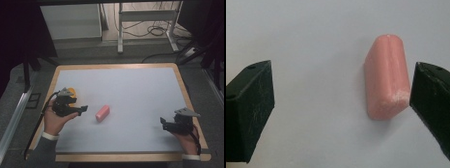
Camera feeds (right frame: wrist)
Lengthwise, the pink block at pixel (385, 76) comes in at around 8.3 centimetres.
